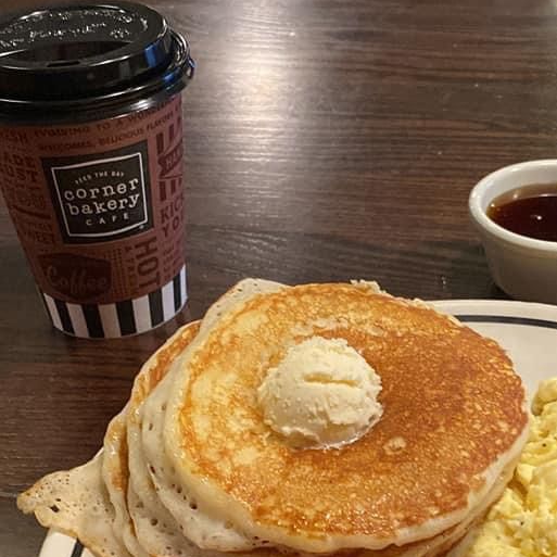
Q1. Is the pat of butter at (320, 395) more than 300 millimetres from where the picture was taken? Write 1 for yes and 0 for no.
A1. 1

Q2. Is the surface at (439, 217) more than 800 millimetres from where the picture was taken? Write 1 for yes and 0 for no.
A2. 0

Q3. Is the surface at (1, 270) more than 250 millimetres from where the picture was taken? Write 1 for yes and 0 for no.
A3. 1

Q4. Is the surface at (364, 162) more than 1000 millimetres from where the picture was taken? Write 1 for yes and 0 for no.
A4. 0

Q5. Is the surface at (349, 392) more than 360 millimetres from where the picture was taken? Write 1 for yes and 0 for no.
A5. 1

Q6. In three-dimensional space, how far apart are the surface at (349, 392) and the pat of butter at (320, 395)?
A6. Measured point to point, the surface at (349, 392) and the pat of butter at (320, 395) are 0.01 metres apart.

